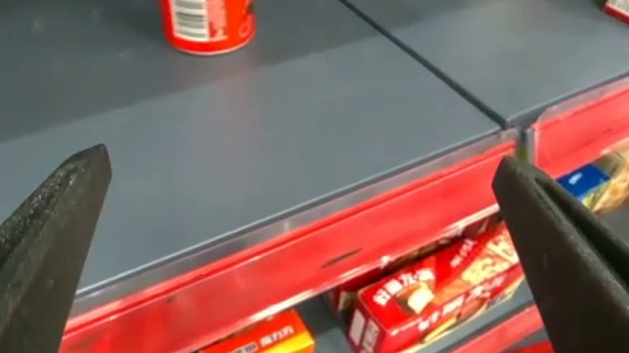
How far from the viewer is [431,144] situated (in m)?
0.30

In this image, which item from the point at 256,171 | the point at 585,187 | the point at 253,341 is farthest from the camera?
the point at 585,187

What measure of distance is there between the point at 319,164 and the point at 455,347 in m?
0.48

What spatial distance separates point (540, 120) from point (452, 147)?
2.59 inches

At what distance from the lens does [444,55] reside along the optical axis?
369mm

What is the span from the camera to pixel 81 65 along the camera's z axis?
0.33m

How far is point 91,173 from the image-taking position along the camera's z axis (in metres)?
0.11

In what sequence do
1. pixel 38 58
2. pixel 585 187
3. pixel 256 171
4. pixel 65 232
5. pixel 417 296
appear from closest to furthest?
pixel 65 232 → pixel 256 171 → pixel 38 58 → pixel 417 296 → pixel 585 187

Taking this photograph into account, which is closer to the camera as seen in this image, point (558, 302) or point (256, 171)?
point (558, 302)

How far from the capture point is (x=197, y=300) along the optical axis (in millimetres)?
234

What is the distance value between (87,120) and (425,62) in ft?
0.75

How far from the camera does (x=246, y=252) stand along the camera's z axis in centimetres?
24.1

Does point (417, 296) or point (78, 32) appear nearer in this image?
point (78, 32)

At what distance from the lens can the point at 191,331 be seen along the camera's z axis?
0.774 ft

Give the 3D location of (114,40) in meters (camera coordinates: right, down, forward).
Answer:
(-0.145, -0.099, 0.355)

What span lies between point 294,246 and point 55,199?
6.50 inches

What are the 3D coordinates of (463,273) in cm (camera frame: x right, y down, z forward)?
(17.3, 11.5, 61.2)

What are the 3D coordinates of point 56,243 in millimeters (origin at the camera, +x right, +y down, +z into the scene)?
(-50, 13, 92)

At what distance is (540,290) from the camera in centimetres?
11.1

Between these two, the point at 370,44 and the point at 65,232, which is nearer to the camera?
the point at 65,232

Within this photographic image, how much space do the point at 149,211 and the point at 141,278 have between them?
0.04 metres

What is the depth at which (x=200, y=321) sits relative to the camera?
0.24 metres

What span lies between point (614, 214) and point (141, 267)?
2.701 feet
